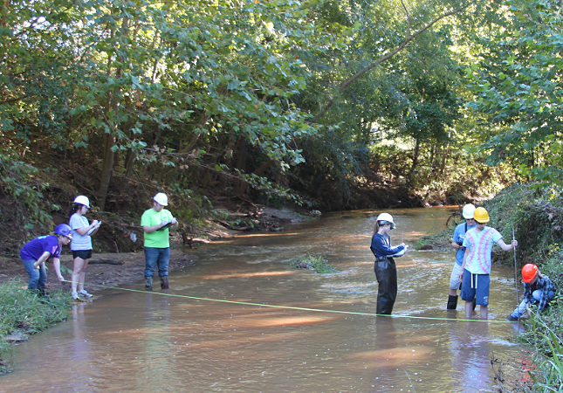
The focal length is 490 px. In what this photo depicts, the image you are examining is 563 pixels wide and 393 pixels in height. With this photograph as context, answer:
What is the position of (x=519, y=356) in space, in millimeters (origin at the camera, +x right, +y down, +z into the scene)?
(2353, 1582, 4875)

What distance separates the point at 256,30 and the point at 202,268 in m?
5.33

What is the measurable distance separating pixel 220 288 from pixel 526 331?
5.15 metres

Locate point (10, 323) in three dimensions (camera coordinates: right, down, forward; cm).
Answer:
(-319, 149, 579)

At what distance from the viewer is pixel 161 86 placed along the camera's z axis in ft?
26.1

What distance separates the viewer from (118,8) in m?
7.67

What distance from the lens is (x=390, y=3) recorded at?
1858 centimetres

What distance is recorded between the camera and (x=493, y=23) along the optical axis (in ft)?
53.4

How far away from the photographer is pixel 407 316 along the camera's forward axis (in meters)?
6.59

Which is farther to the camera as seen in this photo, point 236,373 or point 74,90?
point 74,90

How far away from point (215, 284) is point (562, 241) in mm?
6042

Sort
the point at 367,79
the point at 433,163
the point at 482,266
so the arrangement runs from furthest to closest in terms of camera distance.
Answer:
the point at 433,163 → the point at 367,79 → the point at 482,266

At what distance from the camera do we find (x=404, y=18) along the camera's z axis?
1814 centimetres

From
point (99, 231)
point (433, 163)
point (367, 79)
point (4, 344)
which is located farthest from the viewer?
point (433, 163)

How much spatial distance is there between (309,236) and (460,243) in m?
10.1

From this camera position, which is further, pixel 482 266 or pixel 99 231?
pixel 99 231

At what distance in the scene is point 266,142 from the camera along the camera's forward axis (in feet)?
28.9

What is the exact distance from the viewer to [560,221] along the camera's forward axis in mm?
8078

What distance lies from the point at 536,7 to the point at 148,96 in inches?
267

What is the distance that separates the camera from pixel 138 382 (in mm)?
4355

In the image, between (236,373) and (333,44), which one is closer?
(236,373)

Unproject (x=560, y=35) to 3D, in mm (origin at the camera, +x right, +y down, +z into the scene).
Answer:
(3420, -1972, 6043)

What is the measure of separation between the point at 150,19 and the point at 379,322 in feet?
21.9
